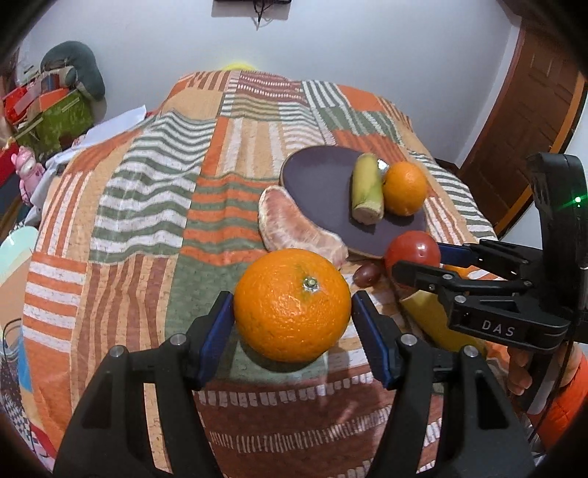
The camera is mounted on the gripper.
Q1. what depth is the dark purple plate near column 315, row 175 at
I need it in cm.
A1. It's 27.9 cm away.

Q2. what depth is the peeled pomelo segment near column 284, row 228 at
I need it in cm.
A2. It's 19.5 cm away.

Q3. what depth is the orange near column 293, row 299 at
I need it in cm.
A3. It's 9.8 cm away.

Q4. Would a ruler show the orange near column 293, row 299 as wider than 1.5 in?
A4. Yep.

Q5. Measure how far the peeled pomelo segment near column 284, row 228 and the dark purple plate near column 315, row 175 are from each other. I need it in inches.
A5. Just about 4.6 in.

